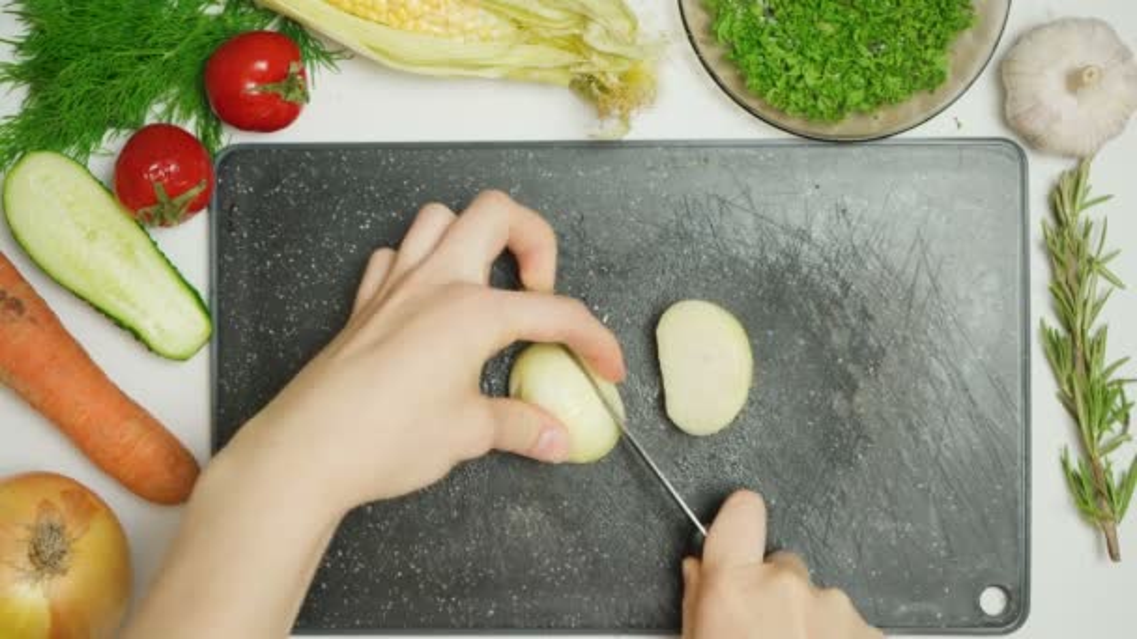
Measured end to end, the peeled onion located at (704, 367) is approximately 5.9 cm.
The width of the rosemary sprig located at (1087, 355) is 3.3 cm.
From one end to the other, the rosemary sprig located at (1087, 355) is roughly 16.9 cm.
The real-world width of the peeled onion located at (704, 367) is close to 4.0 cm.
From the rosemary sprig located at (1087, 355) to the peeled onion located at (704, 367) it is 16.7 cm.
